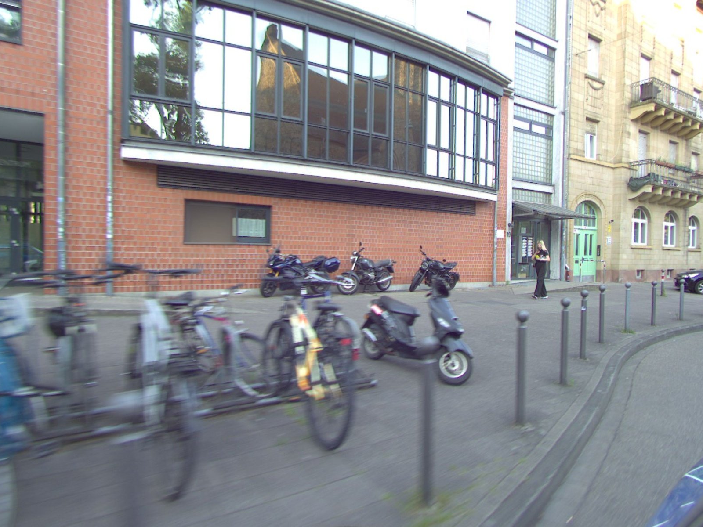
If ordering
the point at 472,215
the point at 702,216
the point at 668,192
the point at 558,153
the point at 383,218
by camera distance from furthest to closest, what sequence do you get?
the point at 702,216, the point at 668,192, the point at 558,153, the point at 472,215, the point at 383,218

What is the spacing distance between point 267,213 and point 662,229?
21359mm

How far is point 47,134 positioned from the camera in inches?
352

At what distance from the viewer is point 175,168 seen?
1032cm

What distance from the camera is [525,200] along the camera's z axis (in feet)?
56.5

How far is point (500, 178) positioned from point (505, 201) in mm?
994

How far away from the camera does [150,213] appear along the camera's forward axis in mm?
10013

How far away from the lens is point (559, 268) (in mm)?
18682

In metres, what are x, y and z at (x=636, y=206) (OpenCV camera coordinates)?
(13.76, -2.65, 21.09)

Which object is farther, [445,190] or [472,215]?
[472,215]

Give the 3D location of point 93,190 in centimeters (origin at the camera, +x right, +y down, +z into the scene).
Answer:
(-560, -152, 941)

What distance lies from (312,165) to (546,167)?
39.3 ft

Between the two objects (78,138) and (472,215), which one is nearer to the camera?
(78,138)

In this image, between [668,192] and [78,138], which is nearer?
[78,138]

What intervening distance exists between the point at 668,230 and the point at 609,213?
18.5 feet

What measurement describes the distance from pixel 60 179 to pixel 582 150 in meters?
19.5

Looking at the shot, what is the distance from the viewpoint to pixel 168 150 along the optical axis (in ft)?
31.9

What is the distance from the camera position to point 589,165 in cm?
1959

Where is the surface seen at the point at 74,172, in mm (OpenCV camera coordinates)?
(-5888, -1855, 9212)

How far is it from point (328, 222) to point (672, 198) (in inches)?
802

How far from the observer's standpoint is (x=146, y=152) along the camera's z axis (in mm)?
9545

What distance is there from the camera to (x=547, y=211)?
15.7 m

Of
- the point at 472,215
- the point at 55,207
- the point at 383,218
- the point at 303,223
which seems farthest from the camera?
the point at 472,215
